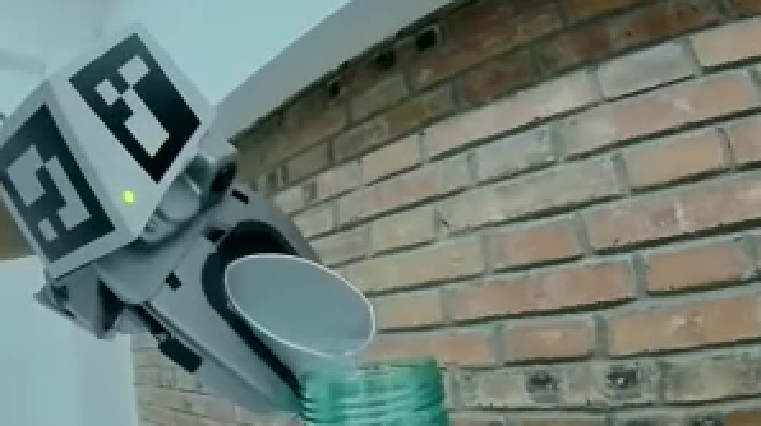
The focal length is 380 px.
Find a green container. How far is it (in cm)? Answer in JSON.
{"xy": [379, 406], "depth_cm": 14.7}
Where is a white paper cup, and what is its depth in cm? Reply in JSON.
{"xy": [317, 322], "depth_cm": 21.5}
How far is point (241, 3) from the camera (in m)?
0.610
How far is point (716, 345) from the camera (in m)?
0.320
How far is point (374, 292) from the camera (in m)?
0.579
